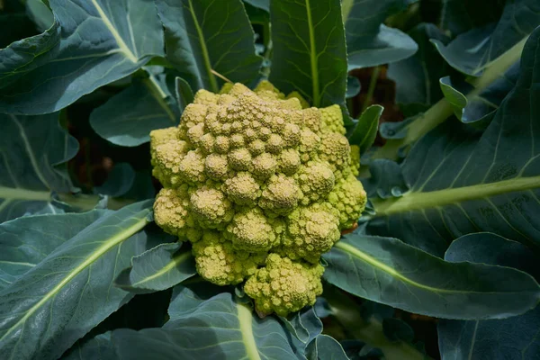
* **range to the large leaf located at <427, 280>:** 42.9 centimetres
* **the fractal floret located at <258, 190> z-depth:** 44.2 centimetres
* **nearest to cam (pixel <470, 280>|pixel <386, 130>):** pixel <470, 280>
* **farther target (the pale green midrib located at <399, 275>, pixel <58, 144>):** pixel <58, 144>
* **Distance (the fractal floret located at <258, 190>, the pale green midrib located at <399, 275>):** 11.3 centimetres
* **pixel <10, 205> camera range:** 53.0 centimetres
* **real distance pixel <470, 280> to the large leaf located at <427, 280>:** 2.9 centimetres
